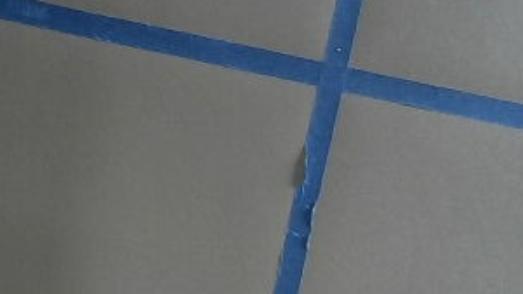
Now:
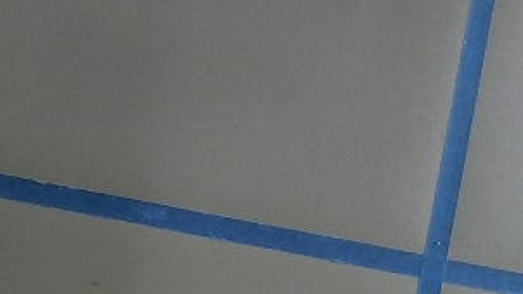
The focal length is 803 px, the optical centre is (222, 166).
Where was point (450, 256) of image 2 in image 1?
[352, 64]
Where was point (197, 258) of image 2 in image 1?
[80, 60]
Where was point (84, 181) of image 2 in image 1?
out of view
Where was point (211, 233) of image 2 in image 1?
[95, 35]
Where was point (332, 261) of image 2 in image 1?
[225, 67]
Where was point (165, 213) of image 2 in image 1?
[46, 11]
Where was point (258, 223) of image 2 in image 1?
[145, 24]
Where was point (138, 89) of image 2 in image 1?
out of view
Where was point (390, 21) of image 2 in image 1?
out of view
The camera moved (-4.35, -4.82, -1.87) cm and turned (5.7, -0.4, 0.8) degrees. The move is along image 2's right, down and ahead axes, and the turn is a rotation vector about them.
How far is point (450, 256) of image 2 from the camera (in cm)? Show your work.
In image 1: (352, 64)
Lens distortion: small
Corrected for the turn = (352, 64) rotated by (-5.7, 0.4, -0.8) degrees = (356, 143)
Shift in y = 143 - 256 = -113 px
Pixels from centre = 143 - 166 = -23 px
Depth = (focal length * move down - pixels from centre * move ahead) / shift = (803 * (-4.82) - (-23) * (-1.87)) / (-113) = (-3870.46 - 43.01) / (-113) = -3913.47 / (-113) = 34.6 cm
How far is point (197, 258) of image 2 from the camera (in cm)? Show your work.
In image 1: (80, 60)
Lens distortion: small
Corrected for the turn = (80, 60) rotated by (-5.7, 0.4, -0.8) degrees = (86, 142)
Shift in y = 142 - 258 = -116 px
Pixels from centre = 142 - 166 = -24 px
Depth = (focal length * move down - pixels from centre * move ahead) / shift = (803 * (-4.82) - (-24) * (-1.87)) / (-116) = (-3870.46 - 44.88) / (-116) = -3915.34 / (-116) = 33.8 cm
